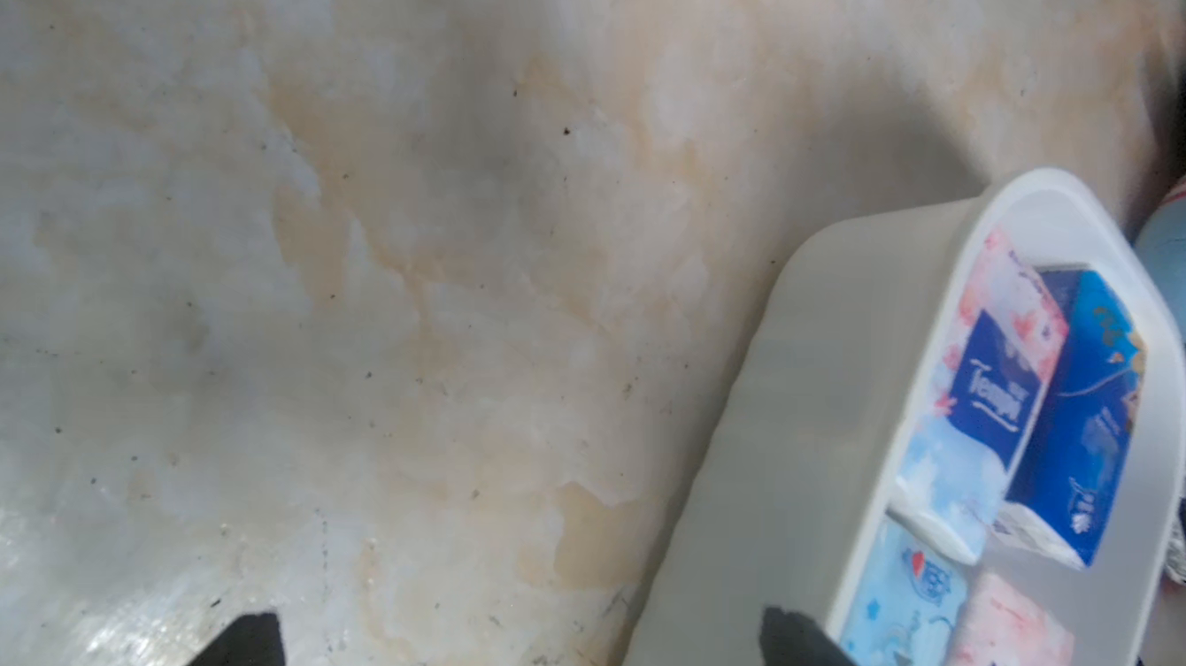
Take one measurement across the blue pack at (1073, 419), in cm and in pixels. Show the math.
True size ≈ 8.0 cm
Edges: (1048, 555), (1101, 278)
Size in the image = √((1101 - 1048)² + (555 - 278)²) = 282 px
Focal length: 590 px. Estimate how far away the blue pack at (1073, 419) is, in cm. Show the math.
Distance from the camera = focal length · true size / size in the image = 590 · 8.0 / 282 = 16.7 cm
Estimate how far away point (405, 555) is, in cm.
15.1
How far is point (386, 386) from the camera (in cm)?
14.6
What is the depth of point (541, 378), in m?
0.165
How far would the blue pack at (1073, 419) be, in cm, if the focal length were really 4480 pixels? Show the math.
Distance from the camera = focal length · true size / size in the image = 4480 · 8.0 / 282 = 127.1 cm
